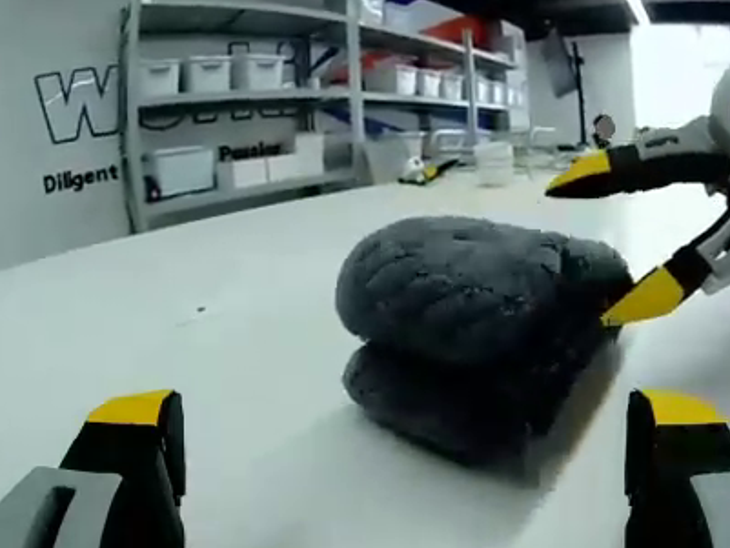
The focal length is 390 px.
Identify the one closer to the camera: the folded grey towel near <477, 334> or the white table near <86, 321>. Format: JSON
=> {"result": "folded grey towel"}
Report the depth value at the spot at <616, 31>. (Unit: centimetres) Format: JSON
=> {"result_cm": 401.0}
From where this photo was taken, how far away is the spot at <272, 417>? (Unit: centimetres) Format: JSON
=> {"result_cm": 22.3}
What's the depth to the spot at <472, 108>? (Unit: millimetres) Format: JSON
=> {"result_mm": 3355}
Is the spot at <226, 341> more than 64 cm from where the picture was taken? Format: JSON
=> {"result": false}
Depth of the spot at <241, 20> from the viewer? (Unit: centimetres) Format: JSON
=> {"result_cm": 204.9}
